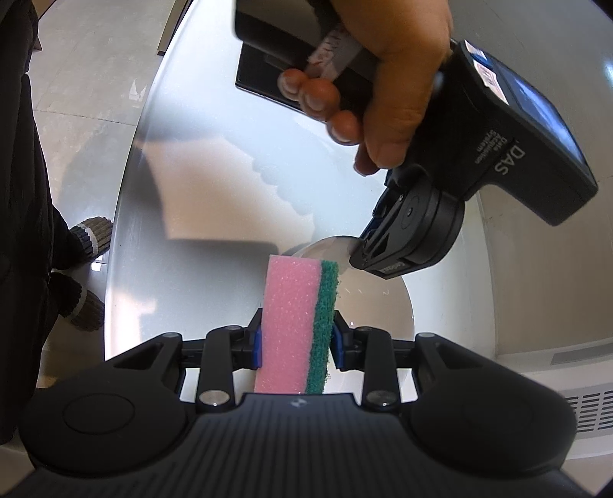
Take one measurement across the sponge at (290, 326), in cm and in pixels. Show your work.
Actual span ≈ 2.8 cm
Edges: (261, 323), (331, 331)
Span in pixels = √((331 - 261)² + (331 - 323)²) = 70 px
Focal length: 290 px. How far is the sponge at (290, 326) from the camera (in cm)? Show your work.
Depth = focal length × actual span / span in pixels = 290 × 2.8 / 70 = 11.6 cm
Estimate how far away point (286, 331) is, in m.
0.11
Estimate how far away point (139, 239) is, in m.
0.19
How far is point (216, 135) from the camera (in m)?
0.25
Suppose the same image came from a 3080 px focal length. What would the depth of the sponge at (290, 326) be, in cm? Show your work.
Depth = focal length × actual span / span in pixels = 3080 × 2.8 / 70 = 123.2 cm
